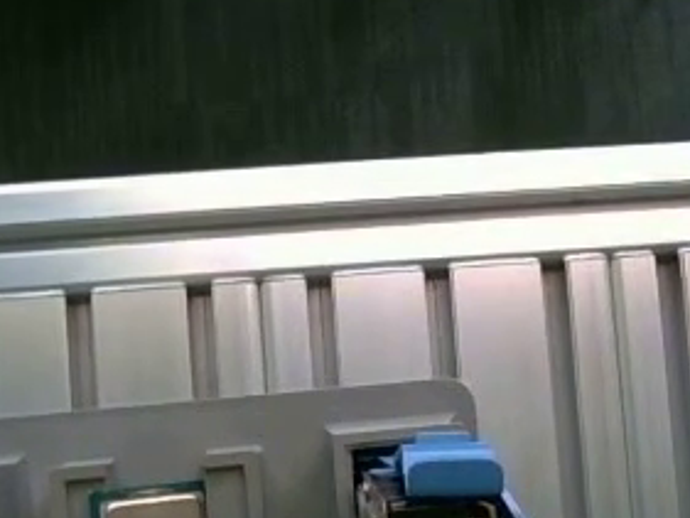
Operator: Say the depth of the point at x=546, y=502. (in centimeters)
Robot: 31.3
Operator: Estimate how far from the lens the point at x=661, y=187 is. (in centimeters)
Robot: 33.2
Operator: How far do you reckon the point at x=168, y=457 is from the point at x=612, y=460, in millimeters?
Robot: 146
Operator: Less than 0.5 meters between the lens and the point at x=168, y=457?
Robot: yes
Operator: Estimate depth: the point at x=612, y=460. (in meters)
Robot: 0.315
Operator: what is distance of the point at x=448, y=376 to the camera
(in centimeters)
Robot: 32.3
